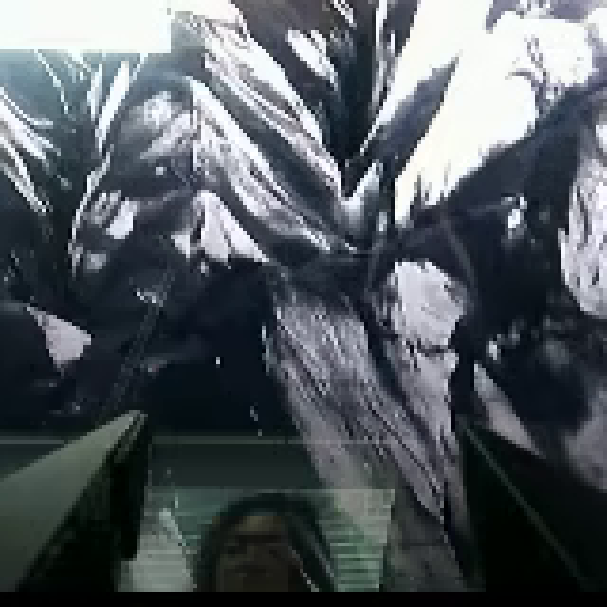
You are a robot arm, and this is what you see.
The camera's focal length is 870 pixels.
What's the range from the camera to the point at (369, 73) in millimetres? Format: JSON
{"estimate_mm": 264}
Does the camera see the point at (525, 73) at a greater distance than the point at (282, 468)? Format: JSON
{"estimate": false}
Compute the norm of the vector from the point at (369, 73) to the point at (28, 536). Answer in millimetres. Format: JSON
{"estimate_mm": 210}
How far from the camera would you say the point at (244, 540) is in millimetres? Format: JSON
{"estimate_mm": 360}
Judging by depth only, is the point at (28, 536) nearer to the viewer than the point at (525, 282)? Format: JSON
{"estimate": true}
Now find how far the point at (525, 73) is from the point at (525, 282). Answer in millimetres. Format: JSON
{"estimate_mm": 70}
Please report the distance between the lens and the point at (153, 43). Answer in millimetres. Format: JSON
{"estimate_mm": 264}
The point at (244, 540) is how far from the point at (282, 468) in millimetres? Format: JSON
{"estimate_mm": 42}
